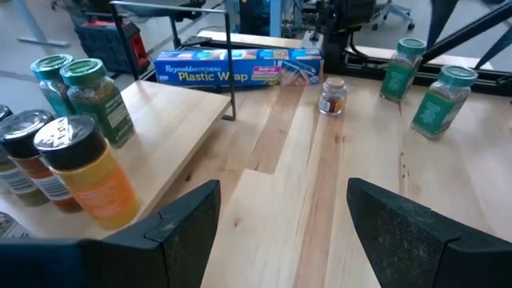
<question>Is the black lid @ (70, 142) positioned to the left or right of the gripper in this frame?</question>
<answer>Left.</answer>
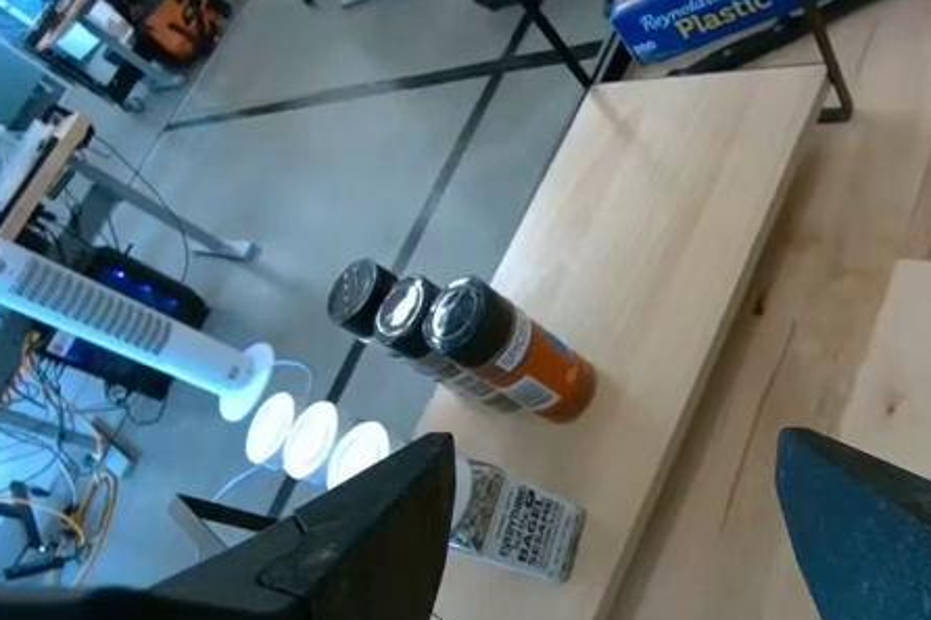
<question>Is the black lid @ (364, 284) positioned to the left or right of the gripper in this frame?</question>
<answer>Left.</answer>
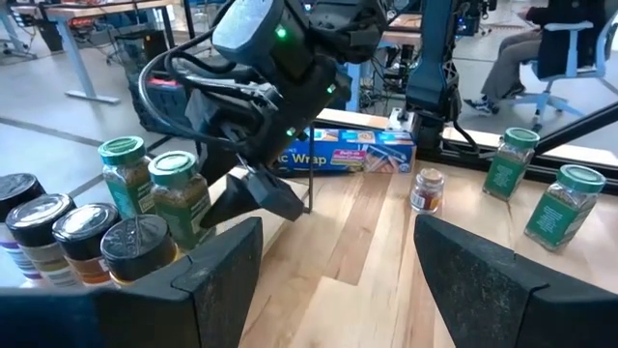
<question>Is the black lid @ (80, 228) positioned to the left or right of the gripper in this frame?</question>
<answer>Left.</answer>
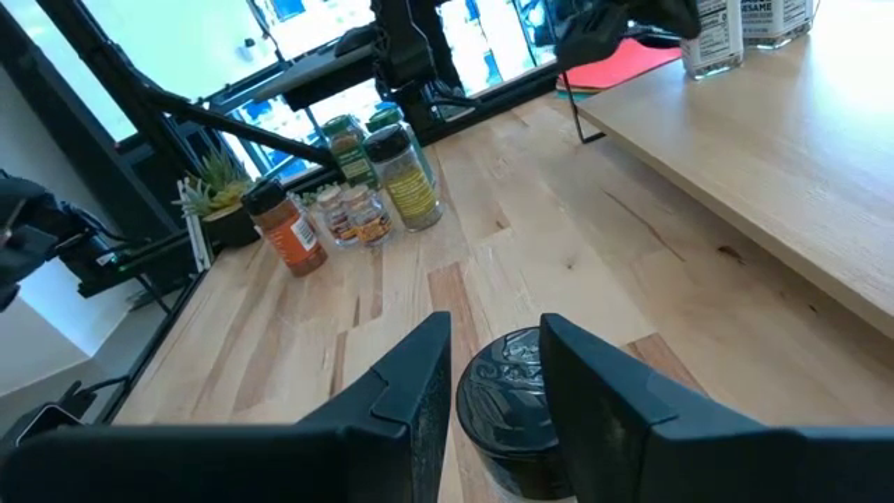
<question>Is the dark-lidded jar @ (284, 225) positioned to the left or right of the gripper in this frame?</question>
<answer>Left.</answer>
